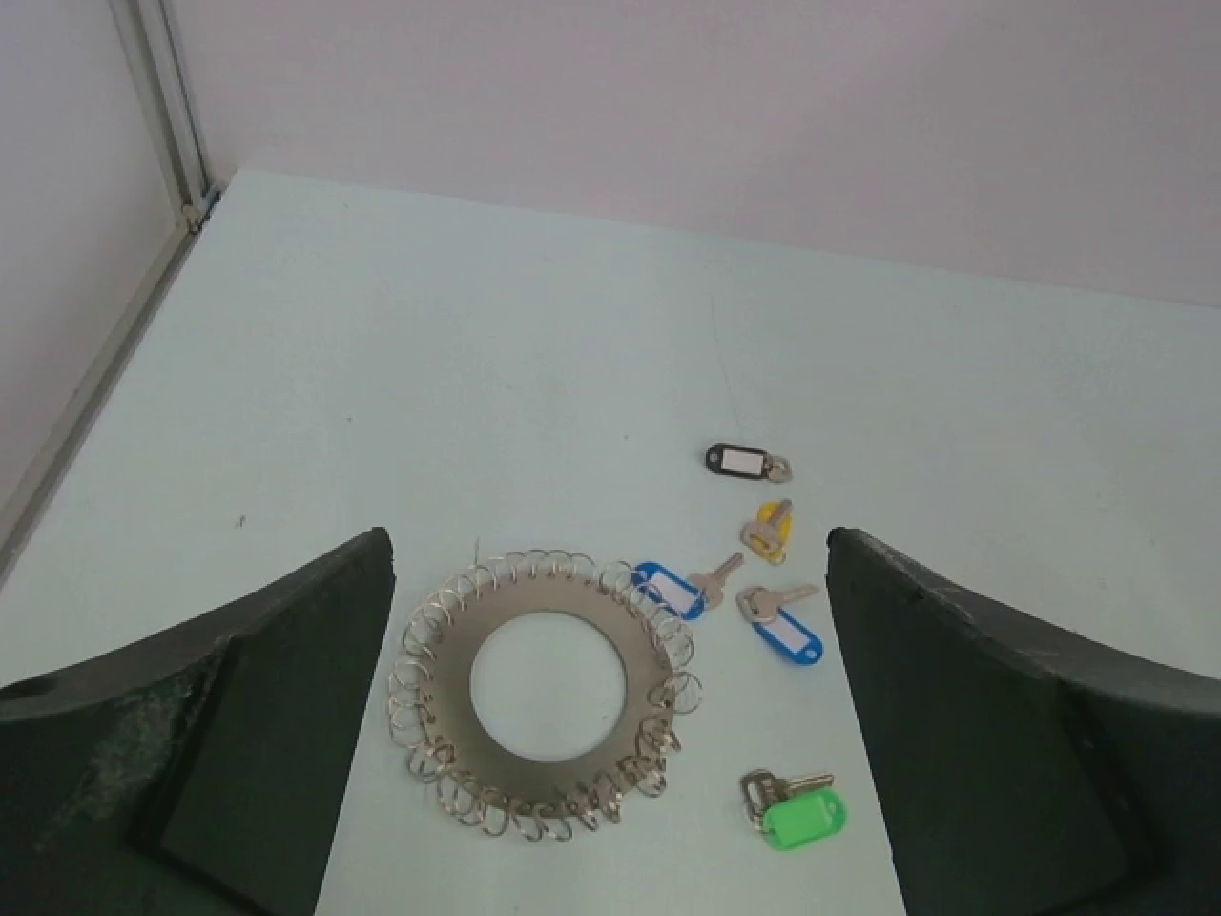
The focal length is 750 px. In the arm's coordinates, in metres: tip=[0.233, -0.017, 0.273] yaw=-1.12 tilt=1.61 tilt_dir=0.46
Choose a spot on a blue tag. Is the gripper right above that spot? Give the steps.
Blue tag: at (683, 600)
Where the gripper would land: (519, 875)
Error right in the picture ≈ 0.086 m
Error up in the picture ≈ 0.153 m
Picture right, in the arm's axes = (cos(yaw), sin(yaw)) = (cos(-1.12), sin(-1.12)) = (0.436, -0.900)
Picture up, in the arm's axes = (-sin(yaw), cos(yaw)) = (0.900, 0.436)
Move = error right × picture right + error up × picture up = 0.086 × (0.436, -0.900) + 0.153 × (0.900, 0.436) = (0.175, -0.011) m
New position = tip + move = (0.233, -0.017) + (0.175, -0.011) = (0.408, -0.028) m
Length of the move = √(0.175² + (-0.011)²) = 0.175 m
Lined up (within 0.02 m)? 0.175 ≥ 0.02, so no
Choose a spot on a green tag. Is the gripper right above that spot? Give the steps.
Green tag: at (811, 815)
Where the gripper would land: (519, 875)
Error right in the picture ≈ 0.147 m
Error up in the picture ≈ 0.032 m
Picture right, in the arm's axes = (cos(yaw), sin(yaw)) = (cos(-1.12), sin(-1.12)) = (0.436, -0.900)
Picture up, in the arm's axes = (-sin(yaw), cos(yaw)) = (0.900, 0.436)
Move = error right × picture right + error up × picture up = 0.147 × (0.436, -0.900) + 0.032 × (0.900, 0.436) = (0.093, -0.118) m
New position = tip + move = (0.233, -0.017) + (0.093, -0.118) = (0.326, -0.135) m
Length of the move = √(0.093² + (-0.118)²) = 0.150 m
Lined up (within 0.02 m)? 0.150 ≥ 0.02, so no
